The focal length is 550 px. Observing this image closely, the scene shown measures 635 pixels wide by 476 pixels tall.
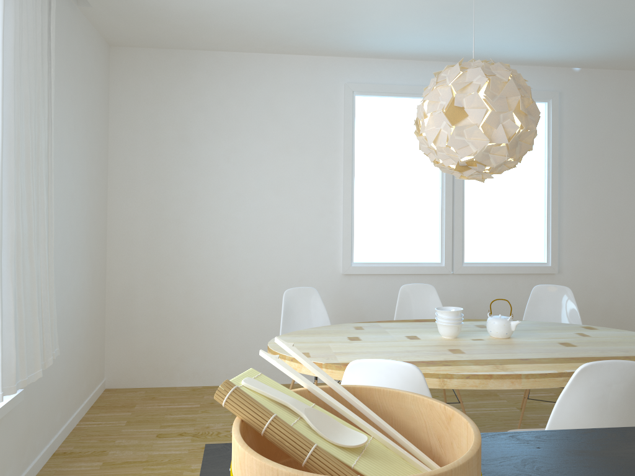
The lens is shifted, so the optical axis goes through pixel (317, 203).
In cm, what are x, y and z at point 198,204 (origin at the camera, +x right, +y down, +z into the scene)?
(-96, 1, 441)

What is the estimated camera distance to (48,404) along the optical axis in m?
3.09

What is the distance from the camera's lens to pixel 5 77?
2365 millimetres

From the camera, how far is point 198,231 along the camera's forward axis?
174 inches

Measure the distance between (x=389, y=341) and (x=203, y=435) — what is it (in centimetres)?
141

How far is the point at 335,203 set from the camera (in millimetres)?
4552

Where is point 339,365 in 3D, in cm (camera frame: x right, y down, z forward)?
(10, 73, 245)

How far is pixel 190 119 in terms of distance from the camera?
14.5 ft

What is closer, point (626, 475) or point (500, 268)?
point (626, 475)

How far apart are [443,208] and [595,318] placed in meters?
1.69

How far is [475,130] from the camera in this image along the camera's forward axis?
2.61 metres

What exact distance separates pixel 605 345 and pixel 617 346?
0.06m

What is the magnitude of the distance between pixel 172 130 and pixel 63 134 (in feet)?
3.87

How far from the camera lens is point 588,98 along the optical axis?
191 inches

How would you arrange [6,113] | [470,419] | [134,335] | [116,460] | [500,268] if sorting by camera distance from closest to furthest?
1. [470,419]
2. [6,113]
3. [116,460]
4. [134,335]
5. [500,268]

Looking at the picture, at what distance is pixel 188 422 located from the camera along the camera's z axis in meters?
3.65

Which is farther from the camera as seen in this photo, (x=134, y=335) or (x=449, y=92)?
(x=134, y=335)

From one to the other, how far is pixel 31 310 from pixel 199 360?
2.06 m

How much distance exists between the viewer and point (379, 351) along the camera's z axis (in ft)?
8.85

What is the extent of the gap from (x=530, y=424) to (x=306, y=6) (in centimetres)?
312

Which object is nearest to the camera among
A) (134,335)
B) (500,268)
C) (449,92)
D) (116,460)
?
(449,92)

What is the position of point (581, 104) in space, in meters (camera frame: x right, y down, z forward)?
(2.33, -0.87, 4.84)

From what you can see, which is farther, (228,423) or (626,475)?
(228,423)
